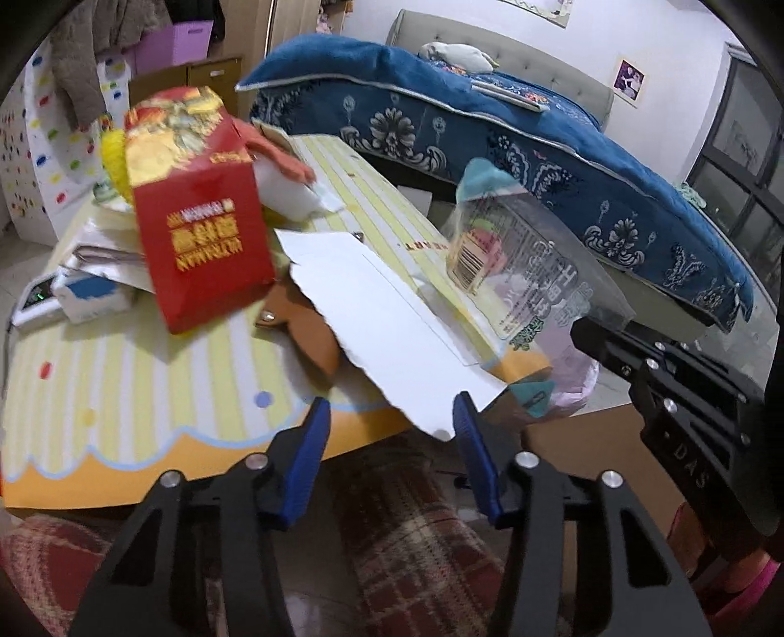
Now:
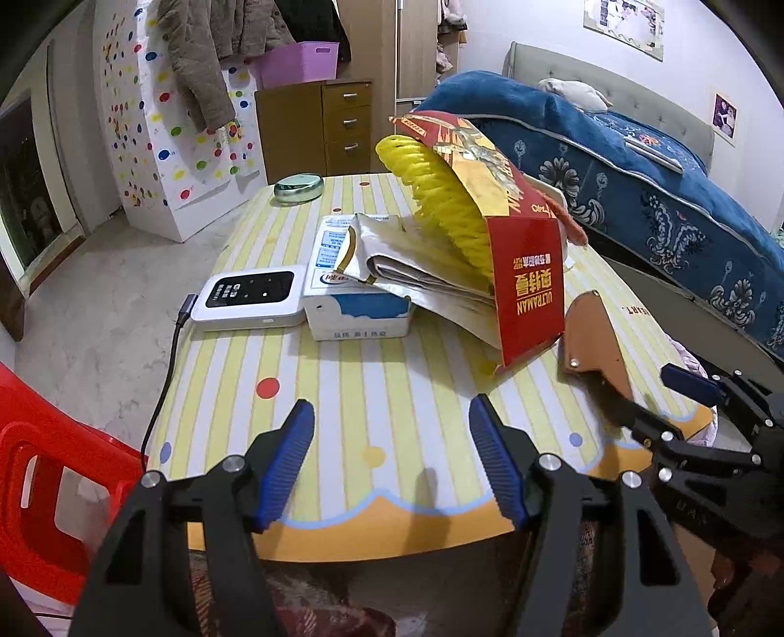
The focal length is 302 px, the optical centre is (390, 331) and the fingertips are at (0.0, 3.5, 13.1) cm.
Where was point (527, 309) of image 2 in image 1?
[197, 263]
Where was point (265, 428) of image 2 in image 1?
[39, 406]
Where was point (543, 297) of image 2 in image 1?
[224, 247]
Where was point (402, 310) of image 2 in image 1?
[113, 287]
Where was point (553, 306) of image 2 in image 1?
[248, 254]
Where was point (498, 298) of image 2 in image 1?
[148, 260]
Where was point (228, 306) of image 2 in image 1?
[31, 308]
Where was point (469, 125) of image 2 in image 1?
[203, 94]
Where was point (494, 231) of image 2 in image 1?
[140, 196]
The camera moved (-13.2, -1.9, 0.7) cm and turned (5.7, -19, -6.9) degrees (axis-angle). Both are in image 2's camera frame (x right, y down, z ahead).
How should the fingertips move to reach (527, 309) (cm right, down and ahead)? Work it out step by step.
Same point in image 1: (197, 263)
Lens distortion: too large to triangulate
Estimated depth ≈ 16.4 cm
Right of the camera ≈ 8.0 cm
Down from the camera ≈ -1.3 cm
From the fingertips = (right, down, depth) - fingertips = (8.0, -1.3, 16.4) - (0.0, 3.5, 13.1) = (8.0, -4.8, 3.3) cm
Between the fingers? no
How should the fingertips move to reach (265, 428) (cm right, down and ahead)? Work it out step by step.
Same point in image 1: (39, 406)
Lens distortion: too large to triangulate
Estimated depth ≈ 15.4 cm
Right of the camera ≈ -7.1 cm
Down from the camera ≈ 5.5 cm
From the fingertips = (right, down, depth) - fingertips = (-7.1, 5.5, 15.4) - (0.0, 3.5, 13.1) = (-7.1, 2.0, 2.3) cm
Between the fingers? no
